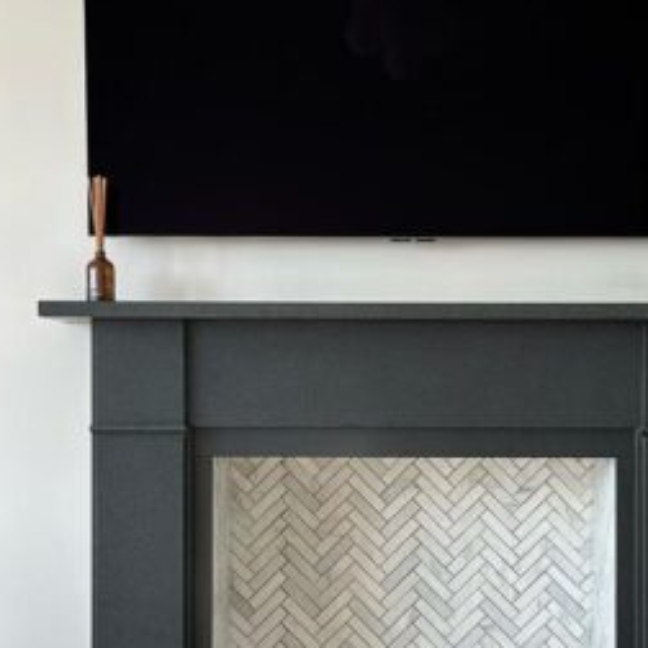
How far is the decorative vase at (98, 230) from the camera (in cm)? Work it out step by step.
Edges: (101, 175), (100, 302)
Physical size ≈ 25.7 cm
Apparent size = √((101 - 100)² + (302 - 175)²) = 127 px
Focal length ≈ 1690 px
Distance = focal length · physical size / apparent size = 1690 · 25.7 / 127 = 342.0 cm
